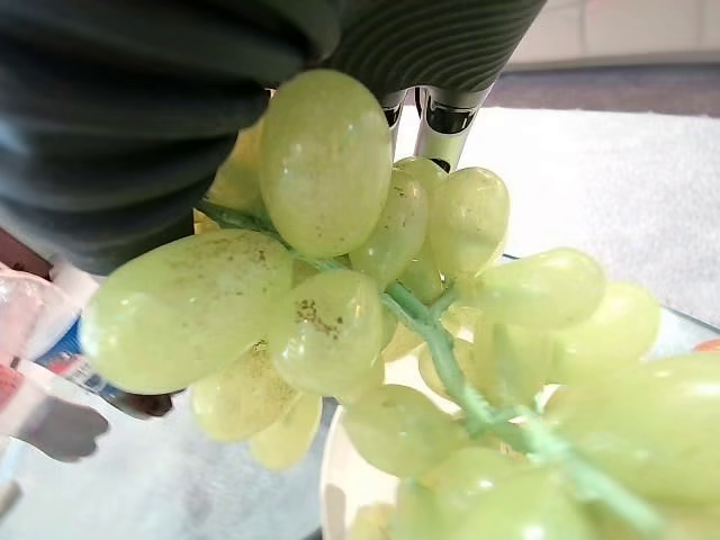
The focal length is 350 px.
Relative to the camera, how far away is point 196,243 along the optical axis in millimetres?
66

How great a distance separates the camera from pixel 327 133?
6.6 centimetres

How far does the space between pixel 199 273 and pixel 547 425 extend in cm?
8.2

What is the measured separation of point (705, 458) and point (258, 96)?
0.324 ft

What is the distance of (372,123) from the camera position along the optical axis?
69mm

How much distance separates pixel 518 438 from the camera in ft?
0.272

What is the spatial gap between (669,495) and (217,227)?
0.103m

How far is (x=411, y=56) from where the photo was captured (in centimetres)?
8.5

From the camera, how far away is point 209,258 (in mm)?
66

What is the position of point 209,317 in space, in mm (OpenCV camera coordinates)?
(-24, 6, 65)

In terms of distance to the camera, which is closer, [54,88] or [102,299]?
[54,88]

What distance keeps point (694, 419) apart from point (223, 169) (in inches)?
4.10

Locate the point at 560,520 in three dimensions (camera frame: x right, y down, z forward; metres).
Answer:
(0.041, 0.044, 0.067)

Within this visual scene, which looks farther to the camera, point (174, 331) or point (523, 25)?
point (523, 25)

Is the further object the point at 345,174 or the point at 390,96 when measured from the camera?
the point at 390,96

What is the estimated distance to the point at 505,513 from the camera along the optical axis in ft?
0.232

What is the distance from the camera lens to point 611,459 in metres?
0.069

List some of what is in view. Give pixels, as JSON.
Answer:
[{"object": "grapes", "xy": [394, 339]}]
